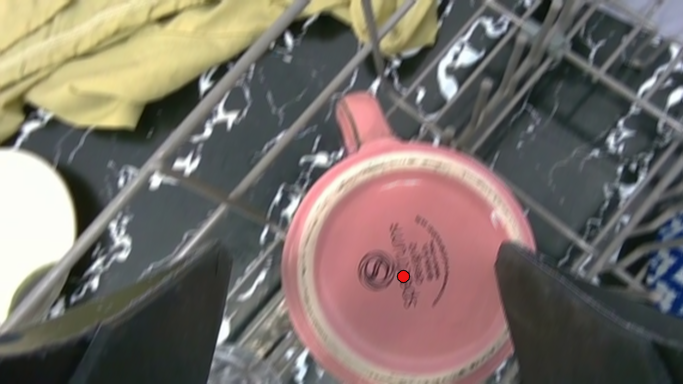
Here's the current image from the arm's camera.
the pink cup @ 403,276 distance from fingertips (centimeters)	2
